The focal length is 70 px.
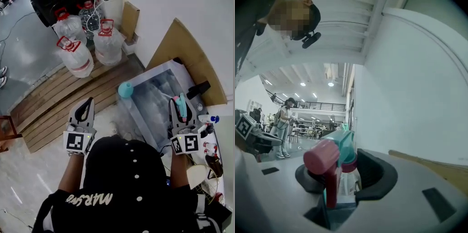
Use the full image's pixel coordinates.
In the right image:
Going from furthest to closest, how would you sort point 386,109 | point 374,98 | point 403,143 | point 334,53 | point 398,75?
point 334,53
point 374,98
point 386,109
point 398,75
point 403,143

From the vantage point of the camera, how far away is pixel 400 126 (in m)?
0.481

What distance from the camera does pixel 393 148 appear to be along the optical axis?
506 mm

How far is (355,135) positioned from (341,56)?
2.008 meters

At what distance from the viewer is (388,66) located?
2.027ft

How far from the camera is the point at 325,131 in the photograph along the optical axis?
1.253 metres

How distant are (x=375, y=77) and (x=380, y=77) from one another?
14.7 cm

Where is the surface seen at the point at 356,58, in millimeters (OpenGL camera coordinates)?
(134, 1297, -1290)

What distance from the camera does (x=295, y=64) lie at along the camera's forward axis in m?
1.192

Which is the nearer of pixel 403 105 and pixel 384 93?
pixel 403 105

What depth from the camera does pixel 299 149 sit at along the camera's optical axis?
2067 millimetres

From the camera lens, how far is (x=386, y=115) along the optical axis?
26.31 inches

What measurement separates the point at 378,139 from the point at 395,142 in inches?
10.90

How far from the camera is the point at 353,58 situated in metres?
1.271

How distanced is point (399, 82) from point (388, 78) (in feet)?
0.615

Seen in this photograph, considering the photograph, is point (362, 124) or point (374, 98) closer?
point (374, 98)

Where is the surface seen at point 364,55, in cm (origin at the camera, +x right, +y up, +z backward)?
(32.2, 137.0, -125.3)

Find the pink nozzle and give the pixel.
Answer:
(322, 157)
